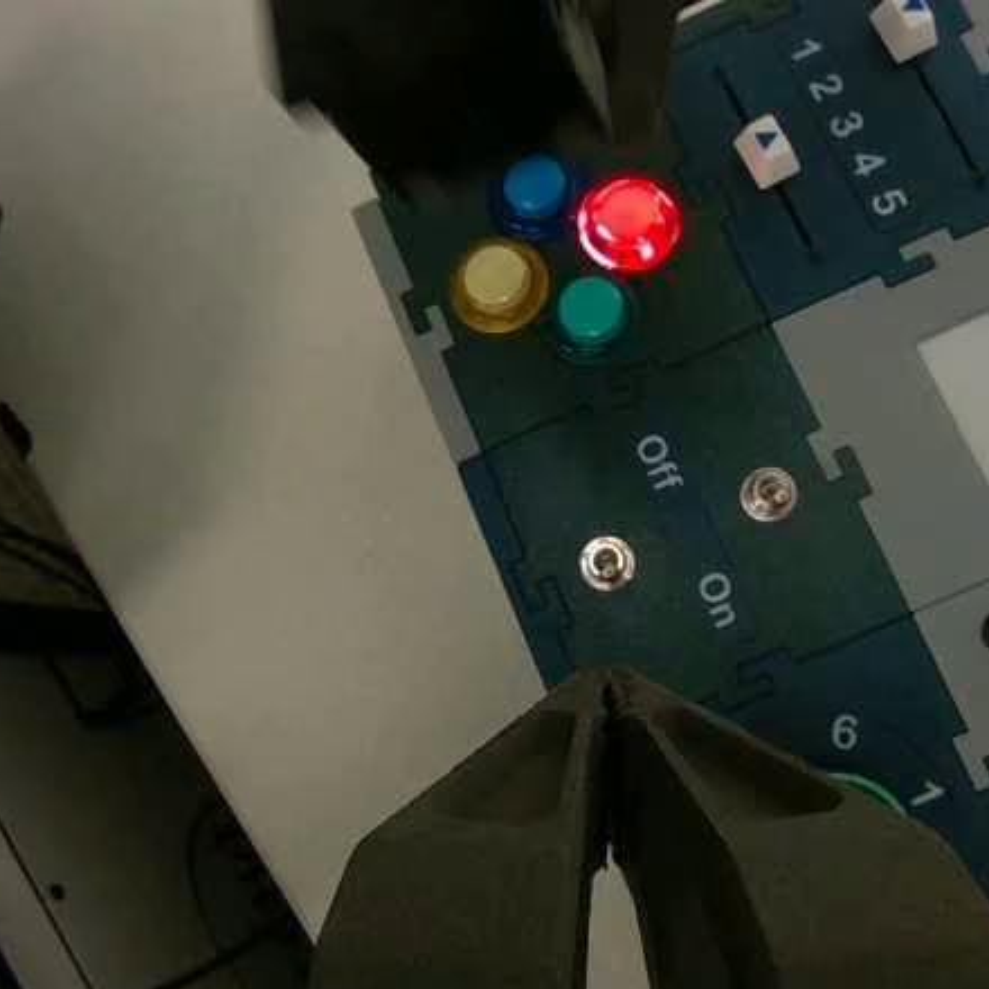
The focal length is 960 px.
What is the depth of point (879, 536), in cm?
28.5
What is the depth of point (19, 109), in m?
0.461
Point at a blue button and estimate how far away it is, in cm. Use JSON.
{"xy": [527, 192], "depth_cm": 30.8}
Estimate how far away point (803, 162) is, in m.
0.304
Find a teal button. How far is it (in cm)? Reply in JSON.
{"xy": [594, 304], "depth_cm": 29.9}
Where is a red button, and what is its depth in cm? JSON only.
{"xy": [625, 212], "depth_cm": 30.2}
